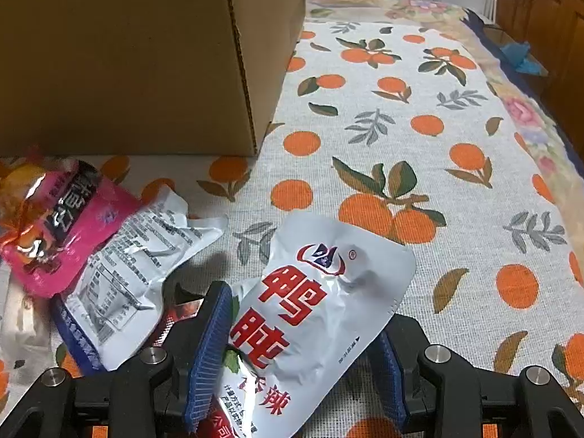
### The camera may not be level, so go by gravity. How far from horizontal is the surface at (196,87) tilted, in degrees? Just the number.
87

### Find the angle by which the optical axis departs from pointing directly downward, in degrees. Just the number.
39

